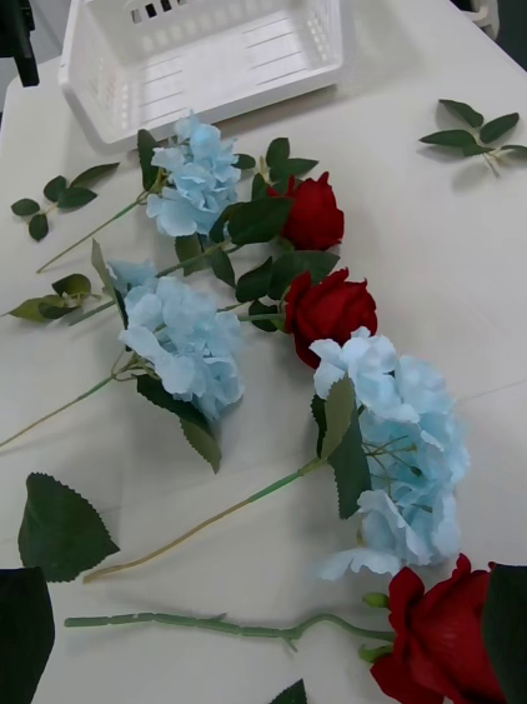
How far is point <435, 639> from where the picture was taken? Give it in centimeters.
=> 27.0 centimeters
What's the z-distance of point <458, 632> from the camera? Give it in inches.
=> 10.5 inches
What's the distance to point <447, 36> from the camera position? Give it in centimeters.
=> 64.2 centimeters
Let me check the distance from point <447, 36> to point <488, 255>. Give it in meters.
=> 0.380 meters
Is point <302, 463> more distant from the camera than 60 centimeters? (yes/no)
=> no
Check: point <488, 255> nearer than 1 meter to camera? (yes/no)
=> yes
